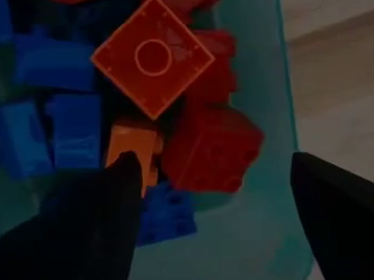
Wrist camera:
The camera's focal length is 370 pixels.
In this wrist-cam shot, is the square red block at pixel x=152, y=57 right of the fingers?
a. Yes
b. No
b.
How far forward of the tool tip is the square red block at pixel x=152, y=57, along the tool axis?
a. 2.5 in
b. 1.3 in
b.
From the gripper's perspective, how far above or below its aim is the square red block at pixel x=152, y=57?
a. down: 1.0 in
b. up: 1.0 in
b.
